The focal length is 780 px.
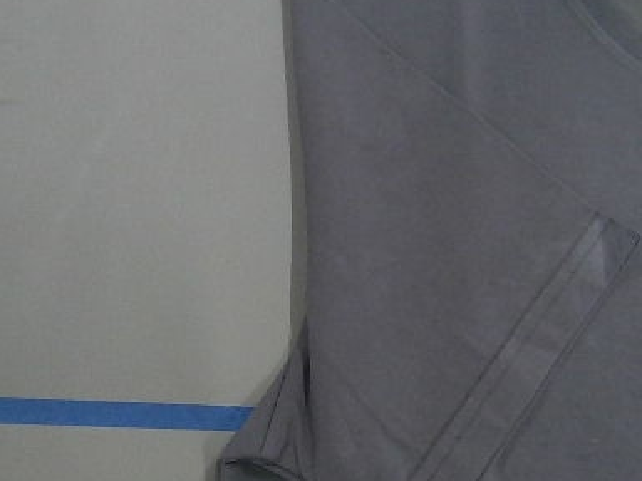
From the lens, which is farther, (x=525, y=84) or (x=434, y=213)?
(x=525, y=84)

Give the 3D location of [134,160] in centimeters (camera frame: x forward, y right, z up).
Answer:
(34.2, -8.0, 3.4)

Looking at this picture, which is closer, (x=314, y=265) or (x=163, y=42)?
(x=314, y=265)

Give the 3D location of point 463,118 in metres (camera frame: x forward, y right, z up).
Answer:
(0.367, 0.067, 0.057)

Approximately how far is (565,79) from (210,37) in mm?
170

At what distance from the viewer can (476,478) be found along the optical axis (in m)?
0.311

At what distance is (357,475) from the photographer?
1.002 feet

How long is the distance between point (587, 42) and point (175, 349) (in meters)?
0.249

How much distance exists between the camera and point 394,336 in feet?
1.072

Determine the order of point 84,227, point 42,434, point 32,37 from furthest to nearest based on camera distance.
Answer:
1. point 32,37
2. point 84,227
3. point 42,434

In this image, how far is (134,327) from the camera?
317 mm

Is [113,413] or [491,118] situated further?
[491,118]

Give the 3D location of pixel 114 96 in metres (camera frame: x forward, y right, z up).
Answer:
(0.351, -0.090, 0.063)

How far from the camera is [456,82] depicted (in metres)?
0.373

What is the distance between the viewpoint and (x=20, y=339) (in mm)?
311

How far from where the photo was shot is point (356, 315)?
32.8 cm

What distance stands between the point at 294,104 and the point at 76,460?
0.585 feet

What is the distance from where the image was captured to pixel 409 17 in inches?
15.06

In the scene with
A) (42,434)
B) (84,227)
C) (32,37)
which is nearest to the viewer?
(42,434)

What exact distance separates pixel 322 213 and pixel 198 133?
0.215 ft

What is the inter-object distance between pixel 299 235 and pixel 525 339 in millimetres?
108

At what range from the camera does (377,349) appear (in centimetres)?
32.4

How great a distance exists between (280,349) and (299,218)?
0.192 feet
